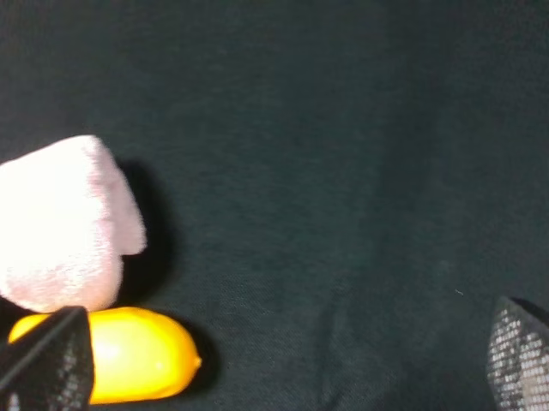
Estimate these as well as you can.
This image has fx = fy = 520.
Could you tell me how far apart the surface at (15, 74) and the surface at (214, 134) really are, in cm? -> About 14.9 cm apart.
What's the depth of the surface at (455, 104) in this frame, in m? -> Estimated at 0.415 m.
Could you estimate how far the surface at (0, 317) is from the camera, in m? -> Its depth is about 0.373 m.
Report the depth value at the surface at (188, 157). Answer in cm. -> 39.4 cm or so.
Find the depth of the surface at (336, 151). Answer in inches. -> Around 15.9 in.
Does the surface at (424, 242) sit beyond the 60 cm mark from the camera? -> No
